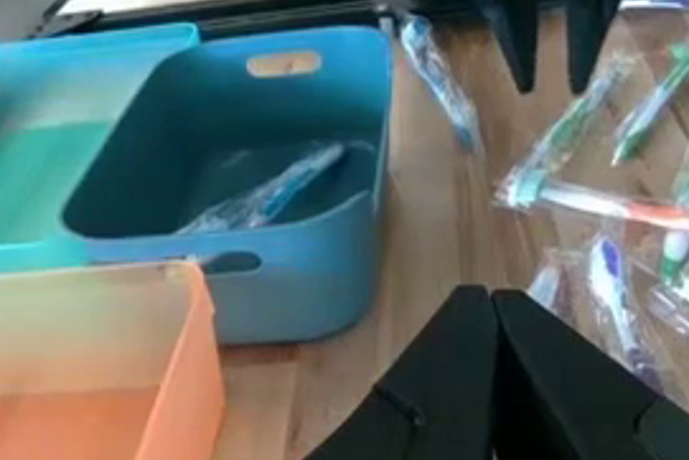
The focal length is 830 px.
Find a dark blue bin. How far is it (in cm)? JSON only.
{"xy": [247, 100], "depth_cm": 52.8}
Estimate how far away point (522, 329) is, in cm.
9.1
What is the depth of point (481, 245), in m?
0.442
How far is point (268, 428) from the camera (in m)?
0.359
